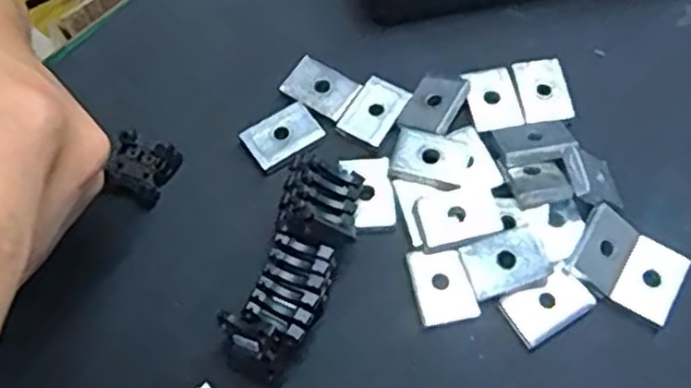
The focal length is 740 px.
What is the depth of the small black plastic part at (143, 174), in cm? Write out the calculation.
Opposite edges: (114, 141), (180, 167)
Physical size: about 2.6 cm
Size in pixels = sqrt((180 - 114)^2 + (167 - 141)^2) = 71 px
Distance from the camera = focal length * physical size / size in pixels = 740 * 2.6 / 71 = 27.1 cm
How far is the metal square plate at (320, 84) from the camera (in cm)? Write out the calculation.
Opposite edges: (291, 71), (349, 104)
Physical size: about 2.7 cm
Size in pixels = sqrt((349 - 291)^2 + (104 - 71)^2) = 67 px
Distance from the camera = focal length * physical size / size in pixels = 740 * 2.7 / 67 = 29.8 cm
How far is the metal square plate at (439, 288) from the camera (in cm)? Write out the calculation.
Opposite edges: (436, 252), (452, 322)
Physical size: about 2.5 cm
Size in pixels = sqrt((452 - 436)^2 + (322 - 252)^2) = 72 px
Distance from the camera = focal length * physical size / size in pixels = 740 * 2.5 / 72 = 25.7 cm
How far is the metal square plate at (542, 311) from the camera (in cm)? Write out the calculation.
Opposite edges: (512, 327), (580, 282)
Physical size: about 2.8 cm
Size in pixels = sqrt((580 - 512)^2 + (327 - 282)^2) = 82 px
Distance from the camera = focal length * physical size / size in pixels = 740 * 2.8 / 82 = 25.3 cm
